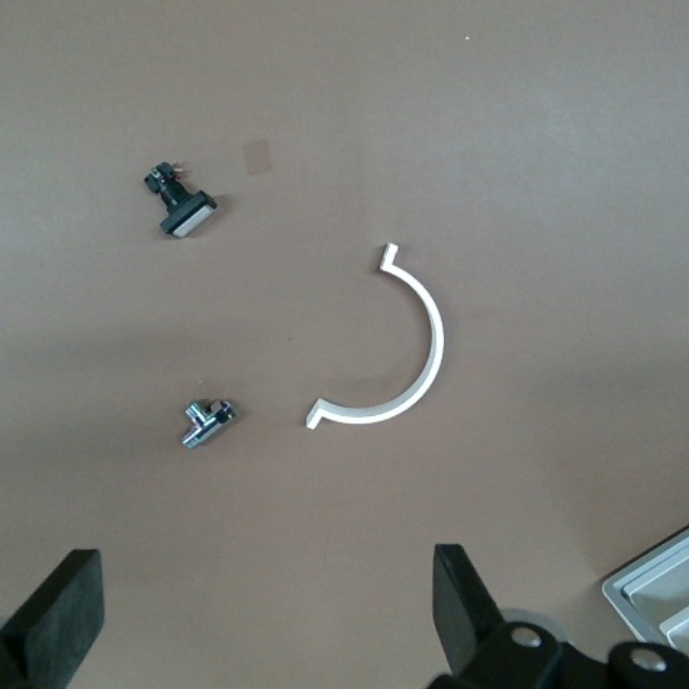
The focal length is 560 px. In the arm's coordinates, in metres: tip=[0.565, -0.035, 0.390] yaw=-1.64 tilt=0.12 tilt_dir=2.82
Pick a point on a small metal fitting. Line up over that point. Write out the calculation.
Small metal fitting: at (209, 419)
Spot straight below the gripper: (307, 329)
Offset right in the picture ≈ -0.097 m
Offset up in the picture ≈ -0.086 m
Picture right, in the arm's axes = (cos(yaw), sin(yaw)) = (cos(-1.64), sin(-1.64)) = (-0.069, -0.998)
Picture up, in the arm's axes = (-sin(yaw), cos(yaw)) = (0.998, -0.069)
Move = offset right × picture right + offset up × picture up = -0.097 × (-0.069, -0.998) + (-0.086) × (0.998, -0.069) = (-0.079, 0.103) m
Goal = tip + move = (0.565, -0.035) + (-0.079, 0.103) = (0.486, 0.068) m
Distance to move = √((-0.079)² + 0.103²) = 0.130 m
Lined up already (within 0.02 m)? 0.130 ≥ 0.02, so no
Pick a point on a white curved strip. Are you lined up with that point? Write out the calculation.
White curved strip: at (322, 409)
Spot straight below the gripper: (307, 329)
Offset right in the picture ≈ 0.013 m
Offset up in the picture ≈ -0.077 m
Picture right, in the arm's axes = (cos(yaw), sin(yaw)) = (cos(-1.64), sin(-1.64)) = (-0.069, -0.998)
Picture up, in the arm's axes = (-sin(yaw), cos(yaw)) = (0.998, -0.069)
Move = offset right × picture right + offset up × picture up = 0.013 × (-0.069, -0.998) + (-0.077) × (0.998, -0.069) = (-0.078, -0.008) m
Goal = tip + move = (0.565, -0.035) + (-0.078, -0.008) = (0.487, -0.043) m
Distance to move = √((-0.078)² + (-0.008)²) = 0.078 m
Lined up (within 0.02 m)? 0.078 ≥ 0.02, so no
